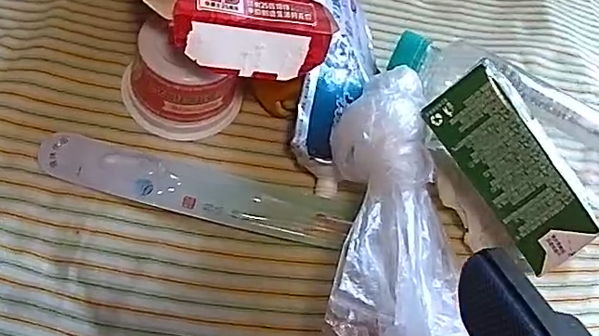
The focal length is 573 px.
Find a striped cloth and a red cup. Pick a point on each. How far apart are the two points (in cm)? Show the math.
Striped cloth: at (176, 319), depth ~ 25.5 cm
Red cup: at (181, 100), depth ~ 30.8 cm
Difference in the image plane ~ 10.3 cm
Depth difference = 30.8 - 25.5 = 5.3 cm
Distance = sqrt(difference in the image plane**2 + depth difference**2) = sqrt(10.3**2 + 5.3**2) = 11.6 cm
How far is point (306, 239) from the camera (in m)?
0.285
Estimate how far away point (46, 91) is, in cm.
32.9
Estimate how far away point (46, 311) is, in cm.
24.7
